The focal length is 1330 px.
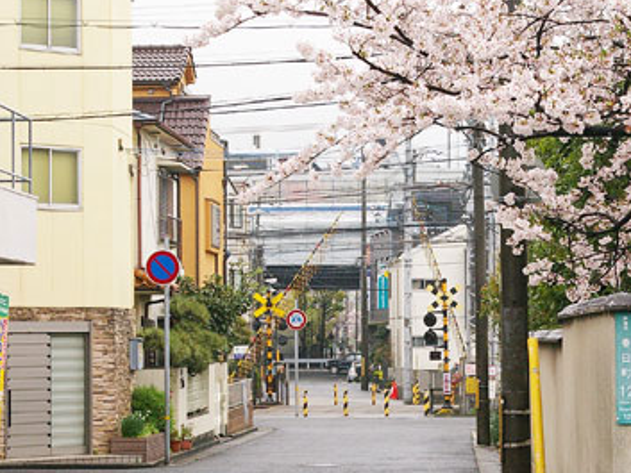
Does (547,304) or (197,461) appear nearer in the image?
(547,304)

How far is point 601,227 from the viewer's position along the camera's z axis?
11.5 metres

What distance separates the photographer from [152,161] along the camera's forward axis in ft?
98.4

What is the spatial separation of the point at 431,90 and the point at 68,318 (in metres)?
16.5

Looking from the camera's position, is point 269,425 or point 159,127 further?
point 269,425

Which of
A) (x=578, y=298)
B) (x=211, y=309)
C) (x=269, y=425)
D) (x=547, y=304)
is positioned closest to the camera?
(x=578, y=298)

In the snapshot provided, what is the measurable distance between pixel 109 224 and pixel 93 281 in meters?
1.14

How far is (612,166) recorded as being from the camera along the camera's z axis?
11543mm

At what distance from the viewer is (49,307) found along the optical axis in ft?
83.5

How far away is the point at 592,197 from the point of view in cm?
1207

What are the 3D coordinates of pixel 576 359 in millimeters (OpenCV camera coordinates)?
(1981, 936, 10034)

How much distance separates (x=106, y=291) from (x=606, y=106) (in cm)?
1718

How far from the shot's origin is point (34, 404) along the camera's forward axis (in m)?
25.1

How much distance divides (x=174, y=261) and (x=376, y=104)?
14.5 metres

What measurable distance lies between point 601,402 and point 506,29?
3.14m

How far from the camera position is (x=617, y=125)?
10059 mm

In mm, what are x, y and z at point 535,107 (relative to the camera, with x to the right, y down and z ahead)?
(1654, -967, 10013)

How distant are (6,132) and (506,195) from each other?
15.4m

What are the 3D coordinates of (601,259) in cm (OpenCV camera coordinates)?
(263, 21, 1217)

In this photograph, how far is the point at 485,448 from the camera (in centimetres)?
2709

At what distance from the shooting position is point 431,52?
396 inches

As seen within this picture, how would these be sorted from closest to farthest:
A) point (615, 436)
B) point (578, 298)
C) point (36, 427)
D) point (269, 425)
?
point (615, 436)
point (578, 298)
point (36, 427)
point (269, 425)
